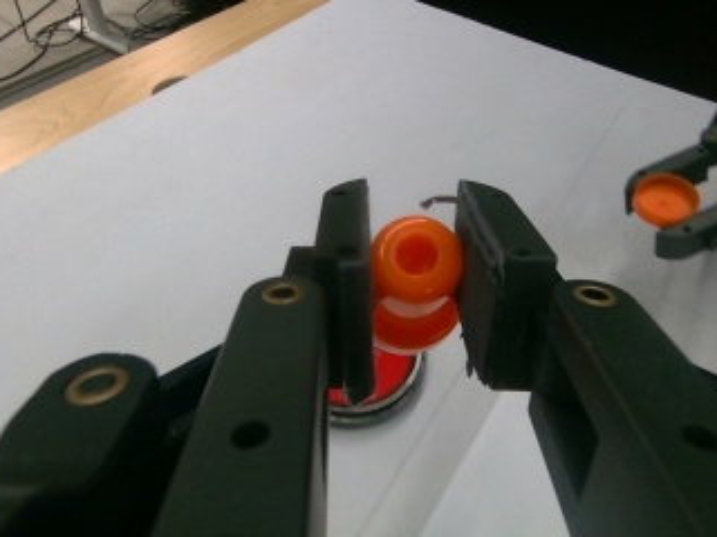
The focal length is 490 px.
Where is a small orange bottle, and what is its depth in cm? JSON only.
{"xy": [415, 247], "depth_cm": 10.4}
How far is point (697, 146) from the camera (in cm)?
23.6
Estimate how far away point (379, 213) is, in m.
0.301
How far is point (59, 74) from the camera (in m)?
1.556
